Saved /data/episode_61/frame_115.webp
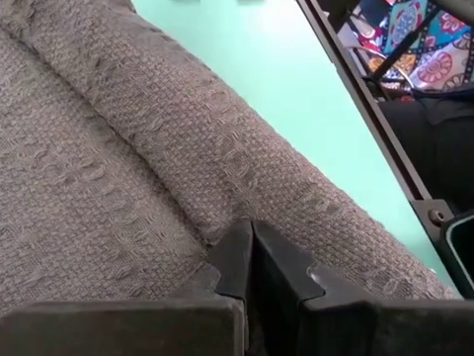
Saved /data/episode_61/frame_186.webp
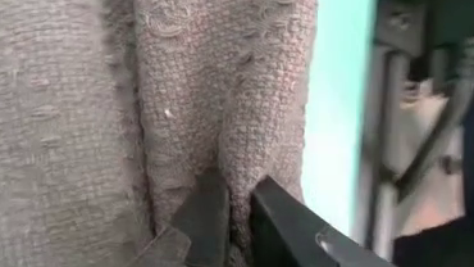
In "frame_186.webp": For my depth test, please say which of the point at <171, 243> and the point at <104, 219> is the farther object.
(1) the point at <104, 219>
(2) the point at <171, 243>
1
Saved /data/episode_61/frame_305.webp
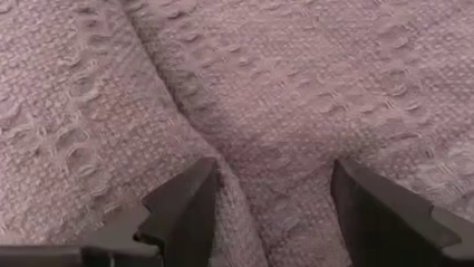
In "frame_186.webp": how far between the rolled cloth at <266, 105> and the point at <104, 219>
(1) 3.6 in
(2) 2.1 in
2
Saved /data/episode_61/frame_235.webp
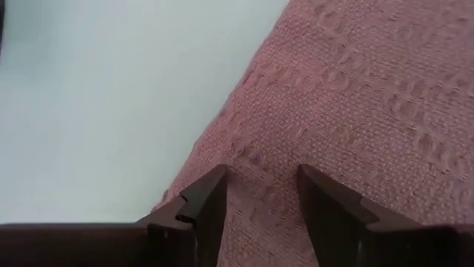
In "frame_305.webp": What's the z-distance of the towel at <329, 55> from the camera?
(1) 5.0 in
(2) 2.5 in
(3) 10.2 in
1
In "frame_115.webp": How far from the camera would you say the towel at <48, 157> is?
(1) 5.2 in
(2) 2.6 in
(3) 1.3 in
1
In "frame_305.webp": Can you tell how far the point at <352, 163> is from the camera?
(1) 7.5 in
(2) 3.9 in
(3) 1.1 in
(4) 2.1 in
2
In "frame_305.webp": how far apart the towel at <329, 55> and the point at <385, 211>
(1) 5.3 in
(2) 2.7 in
2
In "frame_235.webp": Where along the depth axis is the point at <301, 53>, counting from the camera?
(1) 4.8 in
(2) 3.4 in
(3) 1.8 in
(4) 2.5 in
1
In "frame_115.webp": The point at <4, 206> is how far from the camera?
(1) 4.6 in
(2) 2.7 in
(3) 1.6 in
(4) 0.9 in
1
